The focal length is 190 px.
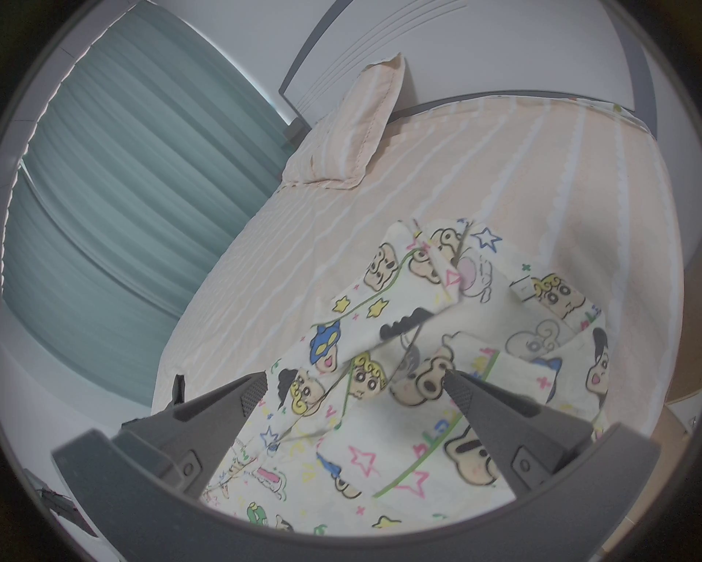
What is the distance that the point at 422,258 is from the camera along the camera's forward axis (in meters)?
0.149

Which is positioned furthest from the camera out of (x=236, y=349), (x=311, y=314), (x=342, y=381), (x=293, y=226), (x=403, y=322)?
(x=293, y=226)

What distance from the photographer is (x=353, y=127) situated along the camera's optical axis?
1.289 ft

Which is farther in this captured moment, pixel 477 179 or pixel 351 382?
pixel 477 179

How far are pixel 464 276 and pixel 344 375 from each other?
0.140m

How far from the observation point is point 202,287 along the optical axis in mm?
983

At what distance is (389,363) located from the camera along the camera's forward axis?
0.497ft

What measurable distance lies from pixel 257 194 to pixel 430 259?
5.074ft

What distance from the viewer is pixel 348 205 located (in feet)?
1.173

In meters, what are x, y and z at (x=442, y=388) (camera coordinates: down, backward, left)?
(0.063, -0.096, -0.054)

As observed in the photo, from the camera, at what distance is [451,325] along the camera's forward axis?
14.1cm

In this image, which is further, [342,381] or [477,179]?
[477,179]

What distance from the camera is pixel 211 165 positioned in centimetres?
102.2

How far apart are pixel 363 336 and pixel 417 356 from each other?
0.048 meters

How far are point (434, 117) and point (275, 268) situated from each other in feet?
1.818

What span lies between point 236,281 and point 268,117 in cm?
138.9

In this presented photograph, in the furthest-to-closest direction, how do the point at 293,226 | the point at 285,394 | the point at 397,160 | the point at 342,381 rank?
the point at 293,226
the point at 397,160
the point at 285,394
the point at 342,381

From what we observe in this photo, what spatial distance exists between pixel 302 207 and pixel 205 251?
4.003ft

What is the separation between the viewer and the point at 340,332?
16.9 cm

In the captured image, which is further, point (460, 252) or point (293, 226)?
point (293, 226)

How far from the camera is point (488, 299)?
0.132 meters

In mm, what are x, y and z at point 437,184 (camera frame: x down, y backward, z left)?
(-142, -246, -128)

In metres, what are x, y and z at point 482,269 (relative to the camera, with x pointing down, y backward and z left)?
(-0.010, -0.136, -0.108)
